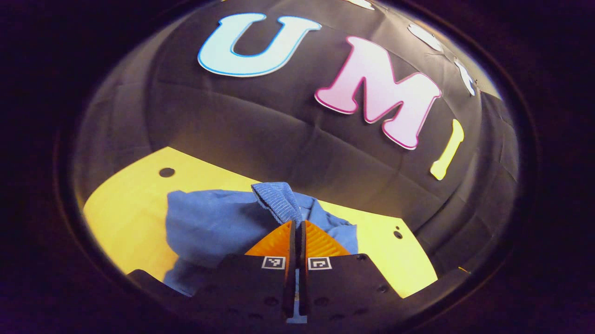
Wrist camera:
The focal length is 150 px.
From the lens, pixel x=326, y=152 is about 39.2 cm away.
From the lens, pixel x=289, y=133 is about 36.6 cm away.
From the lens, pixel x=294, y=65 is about 26.0 cm away.
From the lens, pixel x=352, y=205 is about 49.9 cm away.
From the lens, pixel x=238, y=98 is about 31.0 cm away.
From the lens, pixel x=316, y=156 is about 40.0 cm away.
